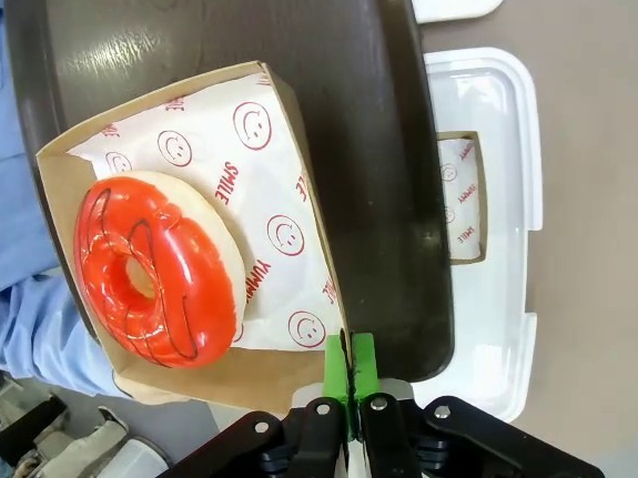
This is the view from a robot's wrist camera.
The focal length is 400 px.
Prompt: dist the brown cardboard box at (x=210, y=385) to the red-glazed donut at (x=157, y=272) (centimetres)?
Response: Around 7.2 centimetres.

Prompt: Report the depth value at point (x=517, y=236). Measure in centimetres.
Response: It's 38.7 centimetres away.

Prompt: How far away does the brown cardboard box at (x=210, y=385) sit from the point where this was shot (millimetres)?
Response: Somewhere near 181 millimetres.

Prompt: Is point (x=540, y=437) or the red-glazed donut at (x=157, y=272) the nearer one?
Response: The nearer one is the red-glazed donut at (x=157, y=272).

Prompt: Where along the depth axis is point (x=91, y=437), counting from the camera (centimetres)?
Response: That's 247.2 centimetres.

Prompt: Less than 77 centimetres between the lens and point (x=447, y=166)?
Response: Yep

